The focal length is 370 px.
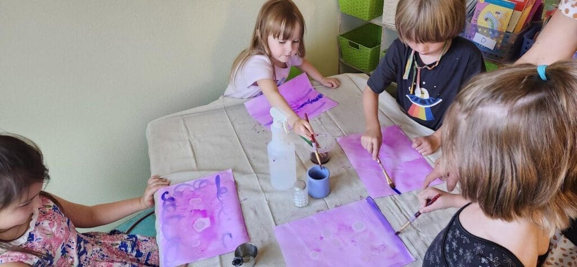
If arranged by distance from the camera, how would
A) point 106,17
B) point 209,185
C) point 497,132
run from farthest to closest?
1. point 106,17
2. point 209,185
3. point 497,132

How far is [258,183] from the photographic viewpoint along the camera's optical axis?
1.03 meters

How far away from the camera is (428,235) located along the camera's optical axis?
852 millimetres

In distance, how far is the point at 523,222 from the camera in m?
0.58

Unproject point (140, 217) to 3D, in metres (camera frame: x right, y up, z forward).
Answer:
(-0.61, -0.34, 1.51)

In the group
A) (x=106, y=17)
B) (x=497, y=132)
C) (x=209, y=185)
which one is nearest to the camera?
(x=497, y=132)

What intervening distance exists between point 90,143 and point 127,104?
0.67 ft

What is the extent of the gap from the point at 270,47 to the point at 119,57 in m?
0.55

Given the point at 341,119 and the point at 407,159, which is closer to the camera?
the point at 407,159

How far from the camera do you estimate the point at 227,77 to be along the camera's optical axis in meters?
1.60

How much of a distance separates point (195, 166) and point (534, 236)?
86 centimetres

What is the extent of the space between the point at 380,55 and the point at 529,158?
135cm

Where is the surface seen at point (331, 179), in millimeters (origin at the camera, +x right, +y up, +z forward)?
(119, -128, 1025)

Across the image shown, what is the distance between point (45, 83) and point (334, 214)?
1.06 m

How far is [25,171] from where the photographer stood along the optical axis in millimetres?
754

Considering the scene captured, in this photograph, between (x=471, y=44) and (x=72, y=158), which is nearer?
(x=471, y=44)

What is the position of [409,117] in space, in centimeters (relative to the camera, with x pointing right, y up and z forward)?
(42, 5, 127)

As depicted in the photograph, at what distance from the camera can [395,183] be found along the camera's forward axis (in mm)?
999

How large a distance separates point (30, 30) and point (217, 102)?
0.63 meters

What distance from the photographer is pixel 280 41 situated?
4.37 feet

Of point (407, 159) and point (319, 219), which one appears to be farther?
point (407, 159)

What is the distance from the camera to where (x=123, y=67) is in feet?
4.41

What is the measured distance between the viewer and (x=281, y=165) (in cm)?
97
